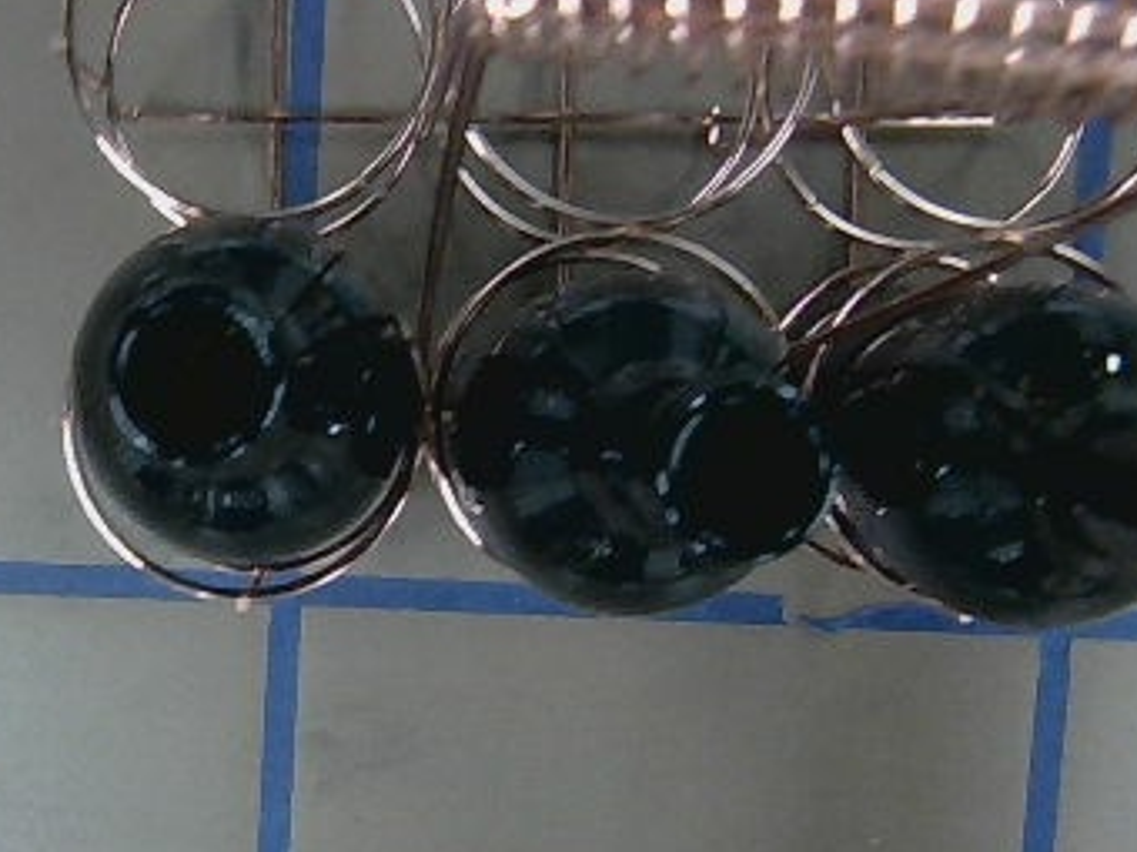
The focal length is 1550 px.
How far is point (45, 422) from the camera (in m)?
0.474
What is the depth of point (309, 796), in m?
0.483
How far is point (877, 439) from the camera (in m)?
0.333
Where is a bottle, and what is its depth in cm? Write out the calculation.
Location: (1045, 462)
Edges: (1103, 614), (1107, 289)
Size in the image = √((1107 - 1103)² + (614 - 289)²) = 325 px
Physical size ≈ 6.6 cm
Depth = focal length · physical size / size in the image = 1550 · 6.6 / 325 = 31.5 cm
